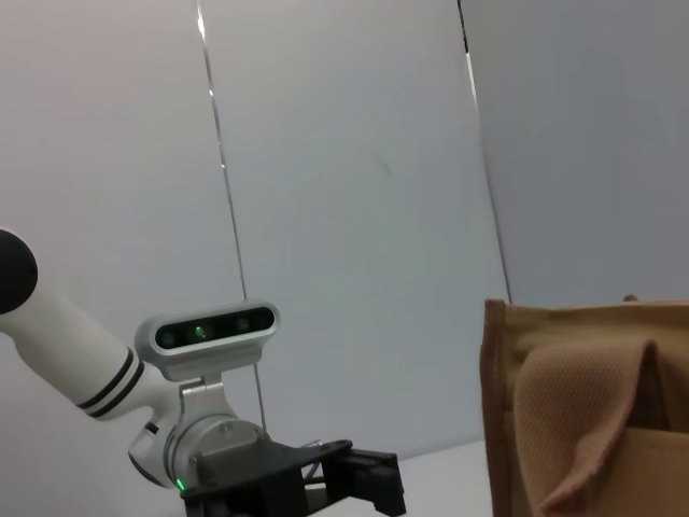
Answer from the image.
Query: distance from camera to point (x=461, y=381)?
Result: 96.0 centimetres
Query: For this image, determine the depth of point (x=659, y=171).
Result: 72.0 centimetres
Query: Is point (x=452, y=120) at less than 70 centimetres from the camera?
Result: No
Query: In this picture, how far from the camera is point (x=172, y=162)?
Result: 83.7 centimetres
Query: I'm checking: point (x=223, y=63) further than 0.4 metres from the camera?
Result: Yes
